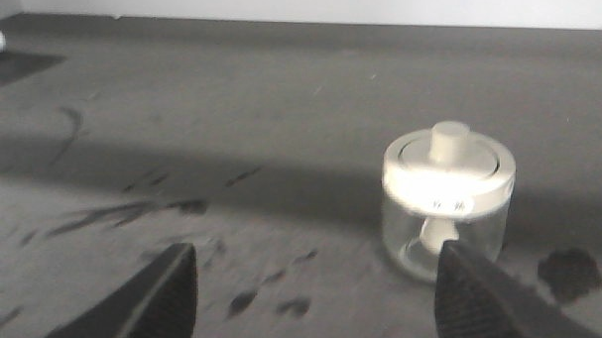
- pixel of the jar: (448, 221)
